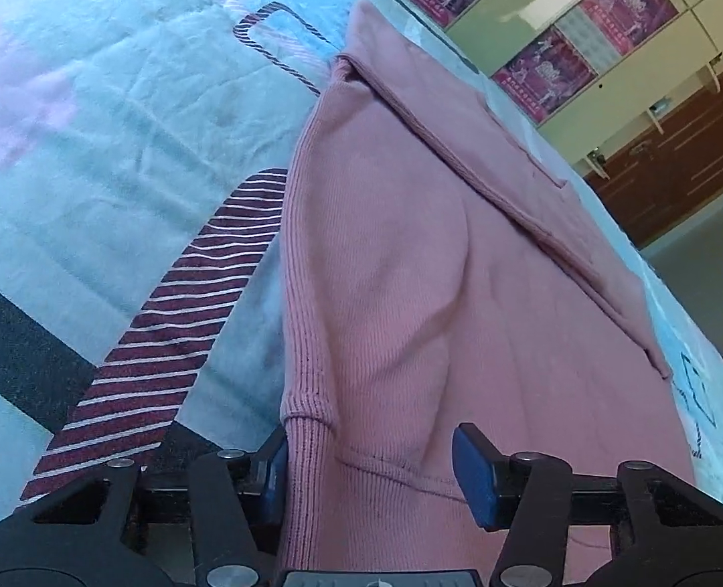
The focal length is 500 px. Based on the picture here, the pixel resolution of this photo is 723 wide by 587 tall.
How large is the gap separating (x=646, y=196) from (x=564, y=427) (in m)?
3.65

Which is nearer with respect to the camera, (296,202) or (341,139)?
(296,202)

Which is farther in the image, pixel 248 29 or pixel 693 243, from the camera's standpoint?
pixel 693 243

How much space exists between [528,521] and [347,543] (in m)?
0.07

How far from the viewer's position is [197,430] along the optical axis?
0.410 ft

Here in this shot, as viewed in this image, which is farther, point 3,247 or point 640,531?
point 3,247

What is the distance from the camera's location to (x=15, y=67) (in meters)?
0.13

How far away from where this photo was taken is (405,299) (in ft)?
0.71

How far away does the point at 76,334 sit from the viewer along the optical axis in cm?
11.1

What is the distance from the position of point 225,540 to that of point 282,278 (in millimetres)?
110

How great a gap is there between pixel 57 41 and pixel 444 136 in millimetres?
285

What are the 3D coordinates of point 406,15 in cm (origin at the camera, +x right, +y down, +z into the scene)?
(5.5, -36.4, 58.7)

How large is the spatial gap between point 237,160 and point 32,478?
144mm

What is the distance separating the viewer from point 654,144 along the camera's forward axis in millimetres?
2950

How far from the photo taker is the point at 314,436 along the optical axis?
12.7 cm

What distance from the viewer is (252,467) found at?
4.04 inches

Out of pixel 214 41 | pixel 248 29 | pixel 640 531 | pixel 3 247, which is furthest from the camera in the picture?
pixel 248 29

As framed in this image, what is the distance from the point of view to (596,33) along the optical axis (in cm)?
217.7

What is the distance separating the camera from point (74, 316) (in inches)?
4.43

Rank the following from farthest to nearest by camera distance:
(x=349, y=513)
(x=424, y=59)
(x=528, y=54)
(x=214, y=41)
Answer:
1. (x=528, y=54)
2. (x=424, y=59)
3. (x=214, y=41)
4. (x=349, y=513)

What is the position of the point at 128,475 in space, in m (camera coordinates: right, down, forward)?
(-0.046, 0.035, 0.086)

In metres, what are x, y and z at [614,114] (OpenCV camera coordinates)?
(1.412, -1.030, 2.464)

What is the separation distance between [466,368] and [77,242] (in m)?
0.17
